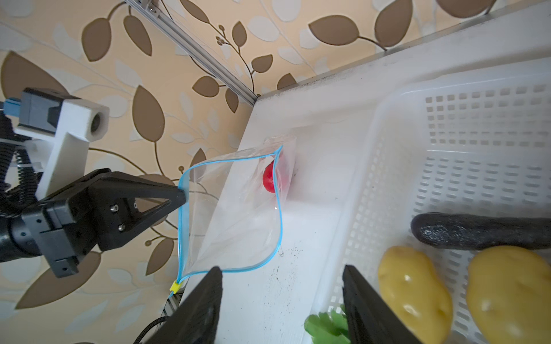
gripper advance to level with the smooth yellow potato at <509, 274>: 4.8 centimeters
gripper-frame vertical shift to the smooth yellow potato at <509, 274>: 6.8 centimeters down
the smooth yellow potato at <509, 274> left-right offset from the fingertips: 20.1 centimeters right
